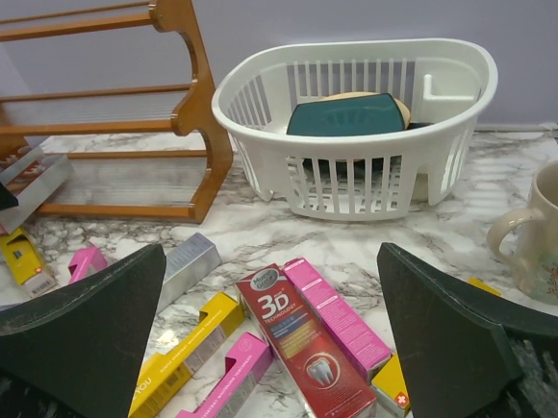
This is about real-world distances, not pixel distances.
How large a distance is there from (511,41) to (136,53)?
71.6 cm

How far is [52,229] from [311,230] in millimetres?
456

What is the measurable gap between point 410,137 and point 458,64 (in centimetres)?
28.5

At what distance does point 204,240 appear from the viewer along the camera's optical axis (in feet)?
1.72

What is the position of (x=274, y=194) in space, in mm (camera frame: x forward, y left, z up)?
(633, 7, 24)

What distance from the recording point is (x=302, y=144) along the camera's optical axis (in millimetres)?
446

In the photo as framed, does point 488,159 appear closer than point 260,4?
Yes

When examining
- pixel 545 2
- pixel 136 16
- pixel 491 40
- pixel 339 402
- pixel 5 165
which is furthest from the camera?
pixel 5 165

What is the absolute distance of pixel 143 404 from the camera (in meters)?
0.37

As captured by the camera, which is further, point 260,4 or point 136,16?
point 260,4

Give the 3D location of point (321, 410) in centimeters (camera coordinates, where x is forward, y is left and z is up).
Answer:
(32.8, -3.7, -17.5)

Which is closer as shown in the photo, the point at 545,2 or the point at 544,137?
the point at 545,2

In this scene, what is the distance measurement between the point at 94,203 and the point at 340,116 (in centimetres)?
46.9

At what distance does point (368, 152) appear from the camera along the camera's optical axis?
17.10 inches

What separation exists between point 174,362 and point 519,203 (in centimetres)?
50.2

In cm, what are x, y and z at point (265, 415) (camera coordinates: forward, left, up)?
(37.6, 1.4, -20.5)

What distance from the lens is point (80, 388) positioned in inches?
3.53

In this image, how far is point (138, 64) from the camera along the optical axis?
0.81 m

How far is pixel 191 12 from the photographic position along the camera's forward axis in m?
0.55

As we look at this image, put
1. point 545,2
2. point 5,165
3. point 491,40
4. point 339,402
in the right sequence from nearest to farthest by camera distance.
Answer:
point 339,402 → point 545,2 → point 491,40 → point 5,165

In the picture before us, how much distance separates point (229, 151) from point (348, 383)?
0.47 meters

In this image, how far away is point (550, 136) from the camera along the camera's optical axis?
2.080 feet

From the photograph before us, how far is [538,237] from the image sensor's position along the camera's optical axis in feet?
1.20
